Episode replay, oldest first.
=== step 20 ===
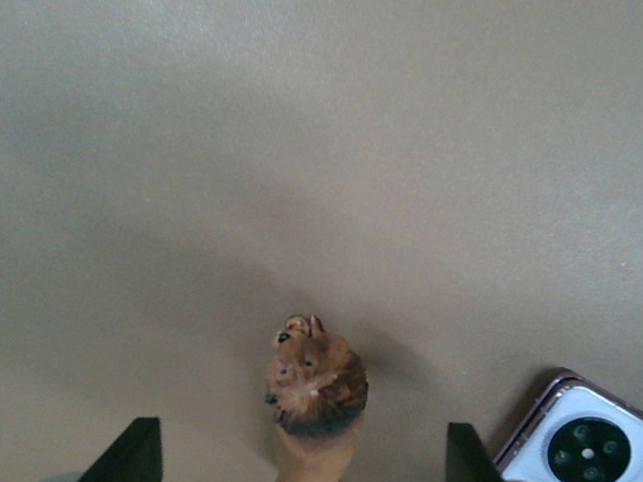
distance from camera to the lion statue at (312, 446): 15.4 cm
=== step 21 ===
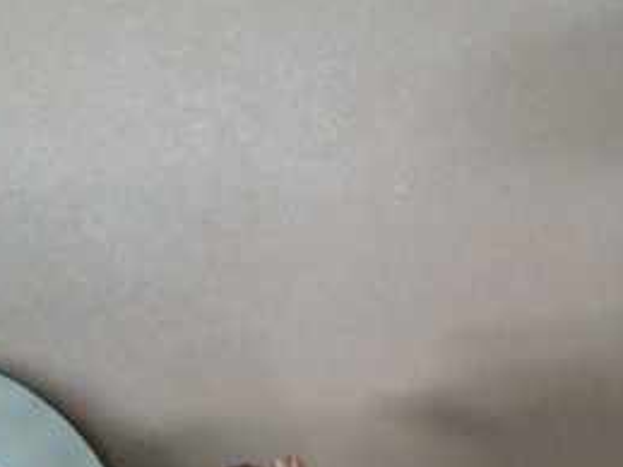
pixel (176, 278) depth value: 23.8 cm
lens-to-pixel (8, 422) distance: 23.5 cm
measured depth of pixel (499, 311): 21.9 cm
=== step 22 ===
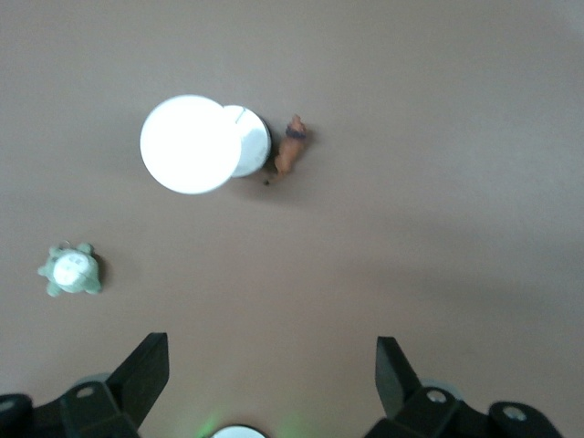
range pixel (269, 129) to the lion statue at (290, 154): 8.1 cm
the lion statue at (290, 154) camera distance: 57.6 cm
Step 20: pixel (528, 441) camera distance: 19.1 cm
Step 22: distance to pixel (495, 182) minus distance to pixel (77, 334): -12.0 cm
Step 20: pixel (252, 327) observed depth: 21.4 cm
